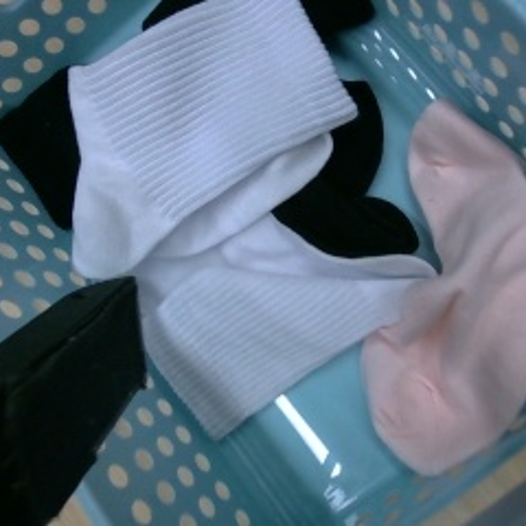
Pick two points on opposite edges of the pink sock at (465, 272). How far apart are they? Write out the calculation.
Actual size: about 11.8 cm
Opposite edges: (375, 424), (525, 172)
Size in pixels = sqrt((525 - 375)^2 + (424 - 172)^2) = 293 px
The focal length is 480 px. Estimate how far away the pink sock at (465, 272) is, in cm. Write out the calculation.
Distance = focal length * actual size / size in pixels = 480 * 11.8 / 293 = 19.3 cm
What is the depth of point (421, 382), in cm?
20.5
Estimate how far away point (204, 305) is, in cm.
21.9
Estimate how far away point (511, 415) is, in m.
0.173
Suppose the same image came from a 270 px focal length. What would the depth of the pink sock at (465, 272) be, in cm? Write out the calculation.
Distance = focal length * actual size / size in pixels = 270 * 11.8 / 293 = 10.9 cm
